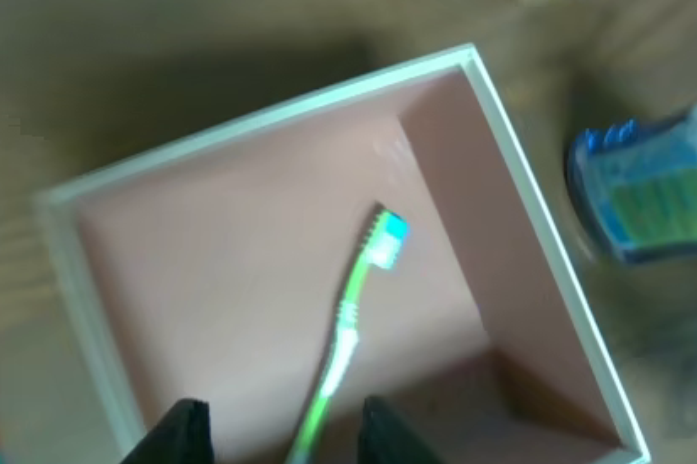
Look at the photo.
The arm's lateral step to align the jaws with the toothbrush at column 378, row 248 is 61 mm to the right.
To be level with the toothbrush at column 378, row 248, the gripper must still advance 202 mm.
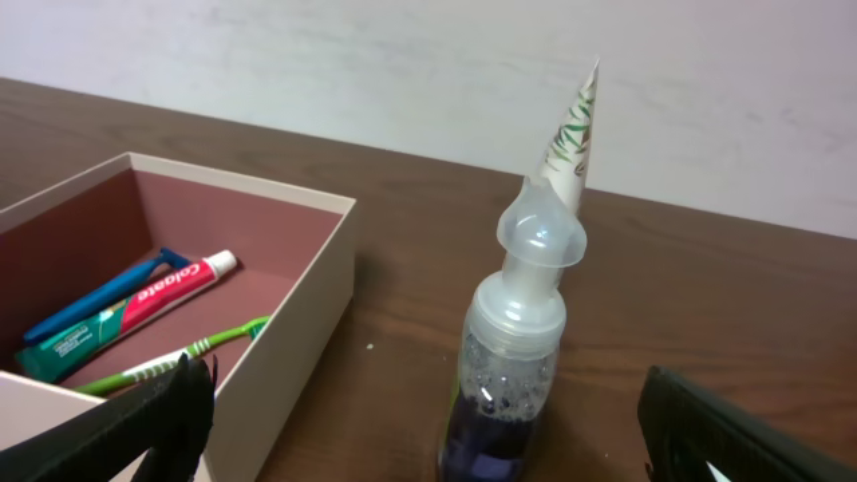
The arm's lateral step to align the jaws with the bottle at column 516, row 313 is 36 mm to the right.
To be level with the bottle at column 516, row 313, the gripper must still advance 72 mm.
